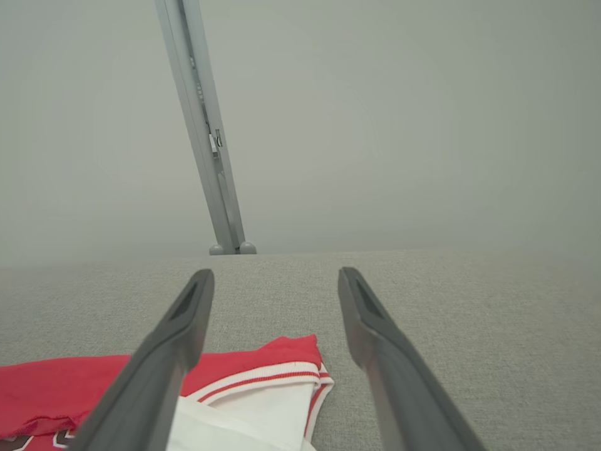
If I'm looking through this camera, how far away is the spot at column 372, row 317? about 3.3 inches
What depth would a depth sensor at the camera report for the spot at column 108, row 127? about 25.3 inches
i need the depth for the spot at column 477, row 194 about 24.6 inches
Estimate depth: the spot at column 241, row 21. about 21.7 inches
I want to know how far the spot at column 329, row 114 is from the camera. about 23.6 inches
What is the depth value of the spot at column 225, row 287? about 13.7 inches
